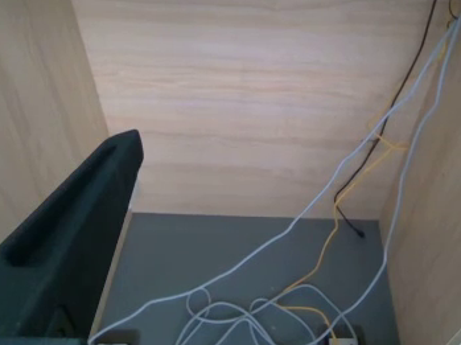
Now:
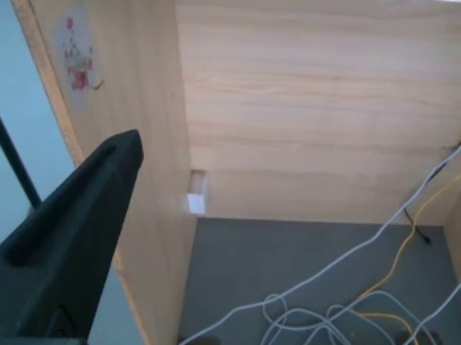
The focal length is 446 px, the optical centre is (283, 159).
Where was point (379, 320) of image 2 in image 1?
[301, 313]
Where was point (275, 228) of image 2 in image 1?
[208, 222]
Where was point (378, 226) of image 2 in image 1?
[312, 221]
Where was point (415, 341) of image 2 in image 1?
[332, 333]
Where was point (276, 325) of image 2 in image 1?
[197, 318]
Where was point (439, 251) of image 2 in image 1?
[372, 245]
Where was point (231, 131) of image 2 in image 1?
[149, 124]
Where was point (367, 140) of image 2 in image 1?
[286, 133]
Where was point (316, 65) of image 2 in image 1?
[220, 57]
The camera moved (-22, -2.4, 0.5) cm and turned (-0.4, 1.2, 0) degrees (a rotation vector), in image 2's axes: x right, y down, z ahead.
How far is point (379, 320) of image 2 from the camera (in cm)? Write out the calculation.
In image 1: (301, 313)
Lens distortion: small
With the camera's turn undone = (301, 313) rotated by (0.4, -1.2, 0) degrees = (292, 309)
Parallax in x = 292 - 379 = -87 px
Pixels from centre = 292 - 283 = 9 px
Depth = (focal length · move right - pixels from centre · move ahead) / parallax = (446 · (-22) - 9 · 0.5) / (-87) = (-9812 - 4.5) / (-87) = -9816.5 / (-87) = 112.8 cm
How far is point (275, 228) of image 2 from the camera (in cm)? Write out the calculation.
In image 1: (208, 222)
Lens distortion: small
With the camera's turn undone = (208, 222) rotated by (0.4, -1.2, 0) degrees = (198, 219)
Parallax in x = 198 - 275 = -77 px
Pixels from centre = 198 - 283 = -85 px
Depth = (focal length · move right - pixels from centre · move ahead) / parallax = (446 · (-22) - (-85) · 0.5) / (-77) = (-9812 - (-42.5)) / (-77) = -9769.5 / (-77) = 126.9 cm
